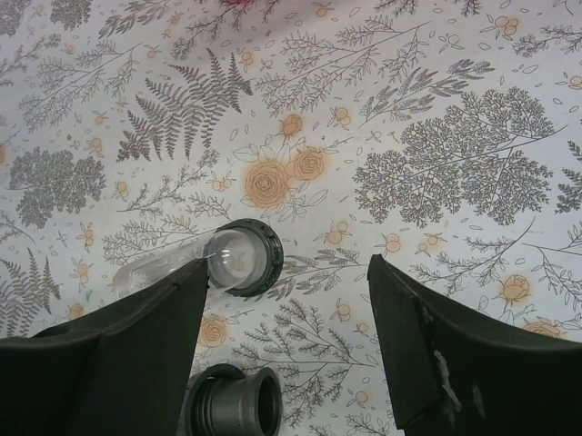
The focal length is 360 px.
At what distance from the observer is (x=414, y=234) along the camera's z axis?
11.15 inches

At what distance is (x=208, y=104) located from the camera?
0.34 metres

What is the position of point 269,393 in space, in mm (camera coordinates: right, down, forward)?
(-17, 136, 281)

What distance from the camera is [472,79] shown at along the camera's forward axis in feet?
0.92

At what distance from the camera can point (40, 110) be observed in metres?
0.40

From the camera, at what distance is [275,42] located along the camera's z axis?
1.076ft

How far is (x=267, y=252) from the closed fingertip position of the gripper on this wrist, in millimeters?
149

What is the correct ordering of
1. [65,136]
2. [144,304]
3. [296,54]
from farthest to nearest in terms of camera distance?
[65,136] > [296,54] > [144,304]

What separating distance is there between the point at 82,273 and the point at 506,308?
38.6 centimetres

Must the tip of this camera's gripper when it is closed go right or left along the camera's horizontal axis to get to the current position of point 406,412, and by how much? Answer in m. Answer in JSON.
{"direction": "right", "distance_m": 0.035}

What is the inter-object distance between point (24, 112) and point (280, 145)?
31.1cm

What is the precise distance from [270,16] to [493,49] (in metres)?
0.20

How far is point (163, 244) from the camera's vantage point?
341mm

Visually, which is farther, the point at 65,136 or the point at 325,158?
the point at 65,136

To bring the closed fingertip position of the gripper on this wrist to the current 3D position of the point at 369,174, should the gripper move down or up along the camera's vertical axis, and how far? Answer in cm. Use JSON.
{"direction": "up", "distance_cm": 5.8}

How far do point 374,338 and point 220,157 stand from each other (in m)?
0.21

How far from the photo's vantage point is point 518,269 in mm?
262

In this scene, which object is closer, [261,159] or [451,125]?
[451,125]

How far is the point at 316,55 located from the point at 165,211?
20.0 centimetres

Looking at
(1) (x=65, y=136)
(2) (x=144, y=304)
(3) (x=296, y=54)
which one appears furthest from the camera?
(1) (x=65, y=136)

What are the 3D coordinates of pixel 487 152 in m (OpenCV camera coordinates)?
(0.152, -0.054, 0.274)

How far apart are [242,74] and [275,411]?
0.30 m

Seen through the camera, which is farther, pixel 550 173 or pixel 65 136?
pixel 65 136

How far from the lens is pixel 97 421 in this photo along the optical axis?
7.0 cm

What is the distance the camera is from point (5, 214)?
395mm

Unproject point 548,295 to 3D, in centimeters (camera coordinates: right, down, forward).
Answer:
(18.7, 5.3, 25.6)

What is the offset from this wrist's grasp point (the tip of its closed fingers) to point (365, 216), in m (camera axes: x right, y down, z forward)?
(0.062, -0.024, 0.145)
